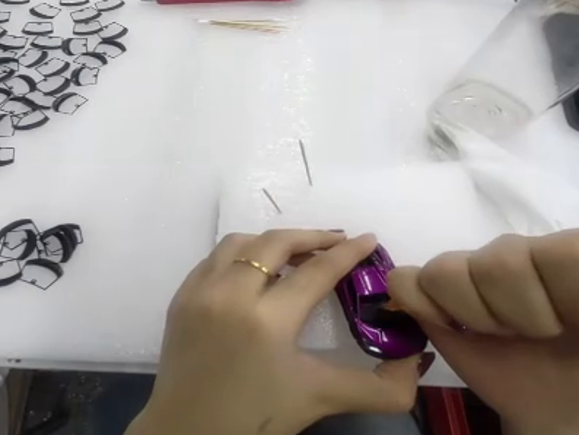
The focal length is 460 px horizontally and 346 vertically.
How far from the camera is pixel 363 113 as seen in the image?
12.77 inches

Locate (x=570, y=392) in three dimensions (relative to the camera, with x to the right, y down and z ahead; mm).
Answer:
(91, 75, 167)

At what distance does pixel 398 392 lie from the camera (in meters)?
0.187

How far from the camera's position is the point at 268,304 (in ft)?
0.601

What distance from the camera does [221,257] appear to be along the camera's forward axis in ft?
0.692

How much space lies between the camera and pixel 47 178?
11.27 inches

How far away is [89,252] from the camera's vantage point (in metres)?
0.270

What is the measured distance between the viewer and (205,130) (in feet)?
1.016

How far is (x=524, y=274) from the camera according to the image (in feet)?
0.475

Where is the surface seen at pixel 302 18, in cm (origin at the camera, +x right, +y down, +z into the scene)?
(1.0, -21.8, 35.9)

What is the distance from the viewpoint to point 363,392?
187mm
